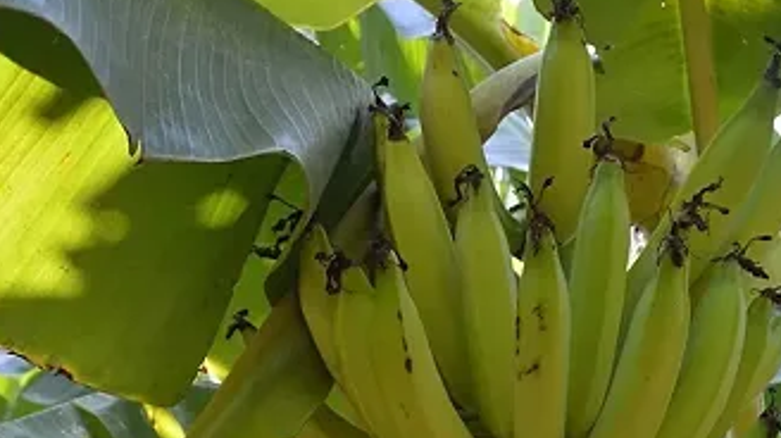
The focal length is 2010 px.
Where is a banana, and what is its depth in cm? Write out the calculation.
Position in the image: (422, 248)
Endpoints: (382, 105), (467, 403)
Apparent size = √((467 − 382)² + (403 − 105)²) = 310 px
Actual size ≈ 18.8 cm
Distance = focal length × actual size / apparent size = 2010 × 18.8 / 310 = 121.9 cm
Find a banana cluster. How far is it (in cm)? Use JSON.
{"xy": [555, 363], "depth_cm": 115.6}
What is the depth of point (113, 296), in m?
1.260
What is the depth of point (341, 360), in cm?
116.3
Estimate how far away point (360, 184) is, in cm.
122.6
